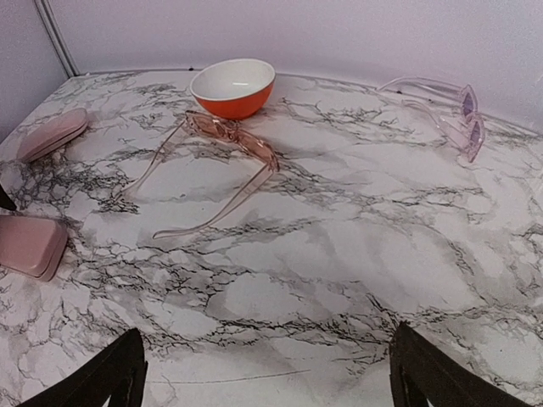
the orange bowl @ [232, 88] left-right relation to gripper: left
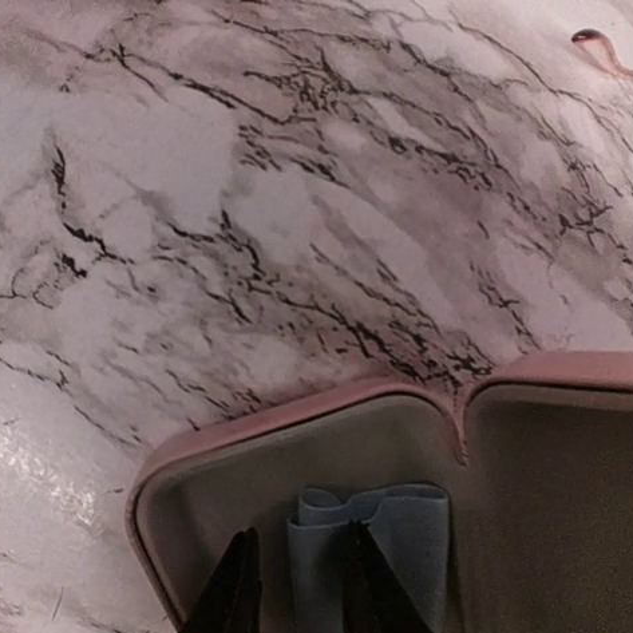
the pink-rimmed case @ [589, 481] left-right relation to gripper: right
